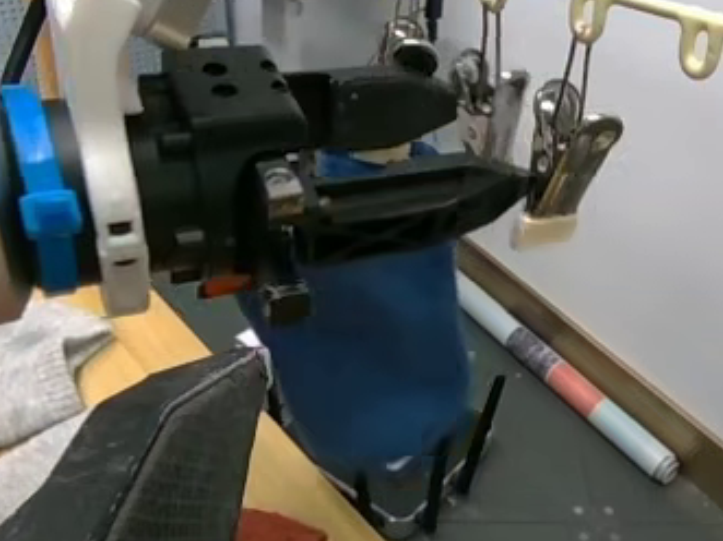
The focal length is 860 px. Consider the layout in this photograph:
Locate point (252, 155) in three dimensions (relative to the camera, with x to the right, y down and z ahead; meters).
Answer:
(-0.027, -0.029, 0.221)

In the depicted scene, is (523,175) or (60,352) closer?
(523,175)

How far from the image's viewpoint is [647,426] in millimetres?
1245

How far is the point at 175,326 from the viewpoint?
19.12 inches

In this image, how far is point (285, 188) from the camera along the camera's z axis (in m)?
0.216

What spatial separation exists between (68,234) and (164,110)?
0.129 ft

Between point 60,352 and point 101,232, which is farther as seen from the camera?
point 60,352

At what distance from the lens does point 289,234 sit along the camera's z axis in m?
0.224

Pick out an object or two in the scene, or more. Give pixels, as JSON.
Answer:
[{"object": "blue sock", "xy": [365, 352]}]

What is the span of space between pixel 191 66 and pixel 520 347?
1198 mm

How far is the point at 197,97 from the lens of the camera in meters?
0.219

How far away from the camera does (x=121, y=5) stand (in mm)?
197

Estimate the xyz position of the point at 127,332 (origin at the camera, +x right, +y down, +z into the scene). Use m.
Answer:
(-0.123, 0.033, 0.477)

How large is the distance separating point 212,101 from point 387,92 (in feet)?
0.213

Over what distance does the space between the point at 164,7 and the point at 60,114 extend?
0.125ft

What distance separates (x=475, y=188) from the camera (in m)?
0.244

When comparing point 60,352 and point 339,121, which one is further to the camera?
point 60,352

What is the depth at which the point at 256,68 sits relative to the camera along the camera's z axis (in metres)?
0.235
